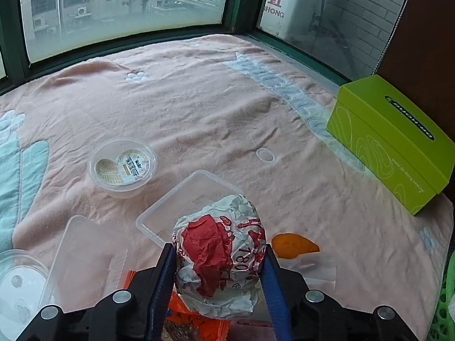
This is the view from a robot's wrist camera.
Ignore everything else; how wide is the red-and-white wrapper at (219, 242) in inches? -> 1.6 in.
Which has the larger depth value, the lime-green box at (378, 124) or the red-and-white wrapper at (219, 242)? -> The lime-green box.
